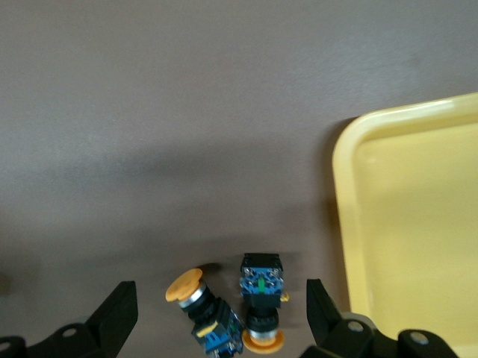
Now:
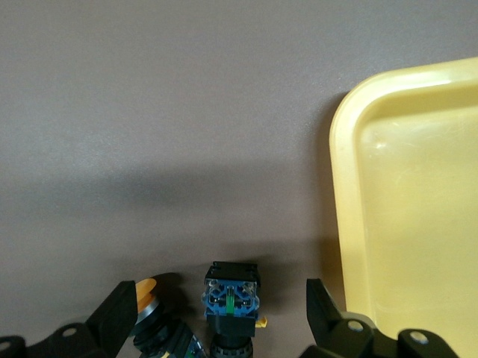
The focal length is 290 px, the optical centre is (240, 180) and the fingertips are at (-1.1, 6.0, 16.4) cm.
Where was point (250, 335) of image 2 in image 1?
[276, 307]
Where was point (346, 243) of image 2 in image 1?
[346, 238]
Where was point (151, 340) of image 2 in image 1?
[203, 314]
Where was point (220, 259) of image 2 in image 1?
[249, 251]
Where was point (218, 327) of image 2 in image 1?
[253, 302]
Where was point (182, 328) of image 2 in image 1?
[223, 304]
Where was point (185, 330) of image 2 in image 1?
[225, 306]
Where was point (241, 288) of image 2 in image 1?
[269, 273]
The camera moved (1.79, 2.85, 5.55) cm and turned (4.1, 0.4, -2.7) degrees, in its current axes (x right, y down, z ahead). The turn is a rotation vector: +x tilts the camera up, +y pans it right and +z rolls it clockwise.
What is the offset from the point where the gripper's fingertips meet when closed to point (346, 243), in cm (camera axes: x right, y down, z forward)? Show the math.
Same point in image 1: (346, 238)
Lens distortion: small
Corrected for the turn = (346, 238) rotated by (-4.1, -0.4, 2.7) degrees = (342, 265)
Shift in y = 265 - 243 = 22 px
Pixels from centre = 265 - 180 = 85 px
Depth = (focal length * move down - pixels from centre * move ahead) / shift = (290 * 2.85 - 85 * 5.55) / 22 = (826.5 - 471.75) / 22 = 354.75 / 22 = 16.1 cm
Right of the camera = (x - centre x) * depth / focal length = (346 - 240) * 16.1 / 290 = 5.9 cm
Down from the camera = (y - centre y) * depth / focal length = (243 - 180) * 16.1 / 290 = 3.5 cm
From the fingertips = (right, down, depth) - fingertips = (5.9, 3.5, 16.1) - (-1.1, 6.0, 16.4) = (7.0, -2.5, -0.3) cm
Between the fingers? no
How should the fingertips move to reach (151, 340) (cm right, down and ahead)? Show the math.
Same point in image 1: (203, 314)
Lens distortion: small
Corrected for the turn = (203, 314) rotated by (-4.1, -0.4, 2.7) degrees = (193, 338)
Shift in x = 193 - 151 = 42 px
Pixels from centre = 193 - 240 = -47 px
Depth = (focal length * move right - pixels from centre * move ahead) / shift = (290 * 1.79 - (-47) * 5.55) / 42 = (519.1 - (-260.85)) / 42 = 779.95 / 42 = 18.6 cm
Right of the camera ~ -5.8 cm
Down from the camera ~ 10.4 cm
From the fingertips = (right, down, depth) - fingertips = (-5.8, 10.4, 18.6) - (-1.1, 6.0, 16.4) = (-4.7, 4.4, 2.2) cm
Between the fingers? no
